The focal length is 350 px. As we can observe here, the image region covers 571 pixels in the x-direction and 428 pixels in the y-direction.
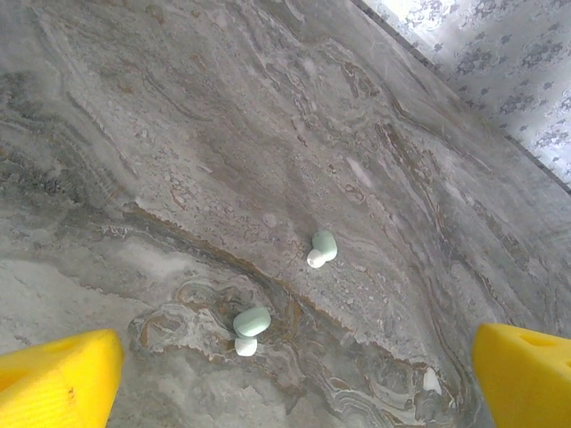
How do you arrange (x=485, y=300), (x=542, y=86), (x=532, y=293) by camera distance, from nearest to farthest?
(x=485, y=300) < (x=532, y=293) < (x=542, y=86)

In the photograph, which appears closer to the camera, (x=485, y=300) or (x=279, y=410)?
(x=279, y=410)

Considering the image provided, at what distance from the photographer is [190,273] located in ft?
0.63

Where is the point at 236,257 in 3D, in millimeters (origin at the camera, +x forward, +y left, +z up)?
(214, 32, -26)

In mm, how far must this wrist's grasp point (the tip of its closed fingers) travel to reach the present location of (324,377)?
143

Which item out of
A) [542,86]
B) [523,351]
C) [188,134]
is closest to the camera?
[523,351]

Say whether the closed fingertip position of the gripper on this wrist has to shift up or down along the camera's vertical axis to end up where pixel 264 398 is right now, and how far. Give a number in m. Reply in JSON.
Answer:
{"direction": "down", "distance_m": 0.066}

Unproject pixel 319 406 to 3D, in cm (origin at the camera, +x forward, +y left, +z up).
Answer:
(20.9, -1.8, -11.5)

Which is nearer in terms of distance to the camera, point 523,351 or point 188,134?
point 523,351

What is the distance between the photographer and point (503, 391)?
0.08 m

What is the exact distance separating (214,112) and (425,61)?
1.326 ft

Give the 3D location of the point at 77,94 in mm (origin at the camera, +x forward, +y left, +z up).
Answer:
(193, 118, 67)

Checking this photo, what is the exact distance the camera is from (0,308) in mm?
143

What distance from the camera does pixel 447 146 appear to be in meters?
0.44

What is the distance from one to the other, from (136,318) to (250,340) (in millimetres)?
59

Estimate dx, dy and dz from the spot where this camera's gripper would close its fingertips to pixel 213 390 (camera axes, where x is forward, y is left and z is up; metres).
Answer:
(0.085, 0.040, -0.055)

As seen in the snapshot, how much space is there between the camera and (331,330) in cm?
23.4

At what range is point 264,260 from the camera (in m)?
0.22

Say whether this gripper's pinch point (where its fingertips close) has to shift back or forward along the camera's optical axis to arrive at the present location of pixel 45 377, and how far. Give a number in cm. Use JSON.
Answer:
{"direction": "back", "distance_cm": 2.6}

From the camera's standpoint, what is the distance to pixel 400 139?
1.231 ft

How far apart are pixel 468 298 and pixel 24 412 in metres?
0.36

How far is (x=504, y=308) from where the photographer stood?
1.226 feet

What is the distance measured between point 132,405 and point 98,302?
49 mm

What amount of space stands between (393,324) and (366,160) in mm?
146

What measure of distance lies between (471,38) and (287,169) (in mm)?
402

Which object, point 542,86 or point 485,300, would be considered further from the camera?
point 542,86

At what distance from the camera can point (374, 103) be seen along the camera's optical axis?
37.2 centimetres
